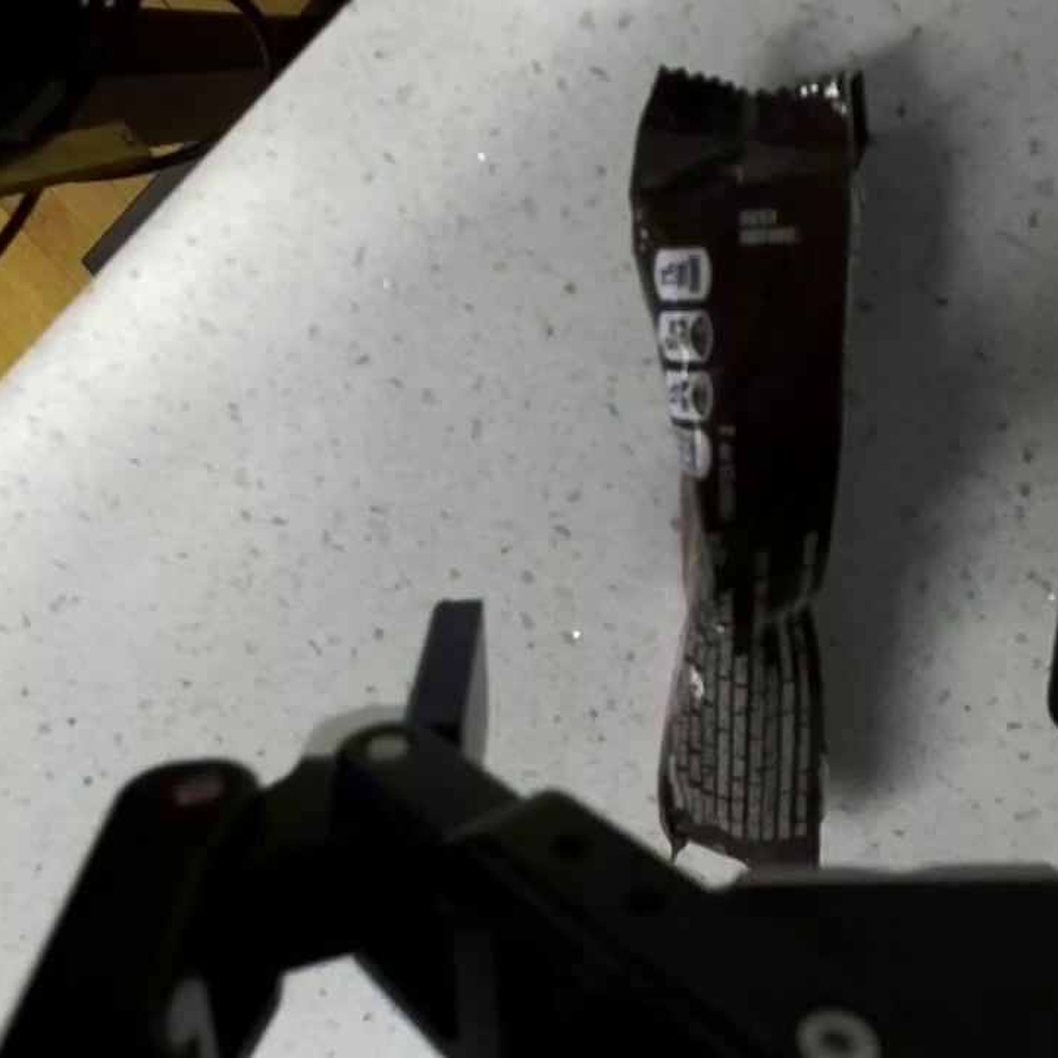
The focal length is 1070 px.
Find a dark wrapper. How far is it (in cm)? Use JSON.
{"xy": [745, 156], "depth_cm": 14.1}
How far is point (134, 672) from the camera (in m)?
0.232
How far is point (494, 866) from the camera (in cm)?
9.0
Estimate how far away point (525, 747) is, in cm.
22.1
